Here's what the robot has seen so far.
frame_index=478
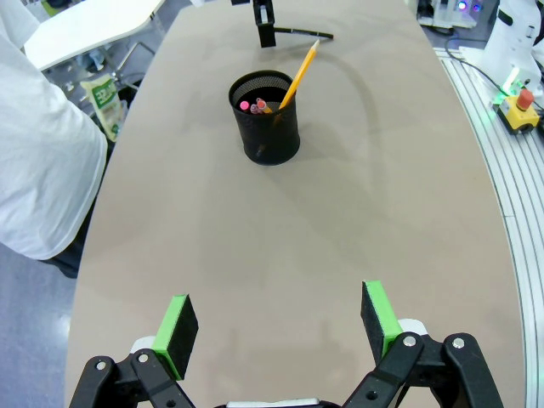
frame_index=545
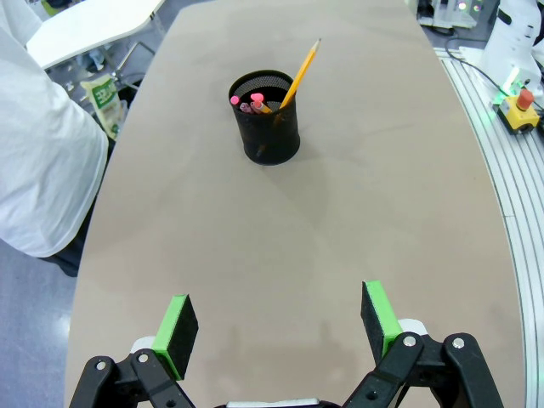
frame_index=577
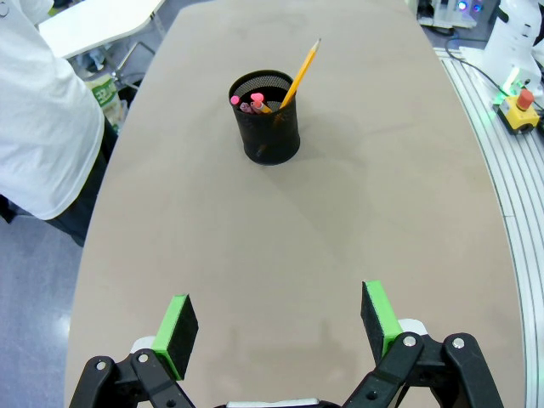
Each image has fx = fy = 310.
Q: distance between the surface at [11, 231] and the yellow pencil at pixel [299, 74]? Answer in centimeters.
About 235 centimeters apart.
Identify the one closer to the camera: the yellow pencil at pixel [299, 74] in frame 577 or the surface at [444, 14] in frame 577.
Closer: the yellow pencil at pixel [299, 74] in frame 577
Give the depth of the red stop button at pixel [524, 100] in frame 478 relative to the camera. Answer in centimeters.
The depth is 49 centimeters.
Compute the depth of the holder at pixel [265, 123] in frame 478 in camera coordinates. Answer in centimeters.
The camera is 35 centimeters from the holder at pixel [265, 123] in frame 478.
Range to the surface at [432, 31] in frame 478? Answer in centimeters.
About 203 centimeters.
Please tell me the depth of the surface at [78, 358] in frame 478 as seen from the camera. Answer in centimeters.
The camera is 33 centimeters from the surface at [78, 358] in frame 478.
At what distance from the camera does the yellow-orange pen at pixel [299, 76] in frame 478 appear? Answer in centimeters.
Estimated at 33 centimeters.
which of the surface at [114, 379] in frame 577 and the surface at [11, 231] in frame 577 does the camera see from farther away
The surface at [11, 231] in frame 577 is deeper.
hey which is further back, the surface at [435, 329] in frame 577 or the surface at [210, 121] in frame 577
I'd go with the surface at [210, 121] in frame 577.
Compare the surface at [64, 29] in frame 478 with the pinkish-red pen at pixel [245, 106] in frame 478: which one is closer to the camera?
The pinkish-red pen at pixel [245, 106] in frame 478.
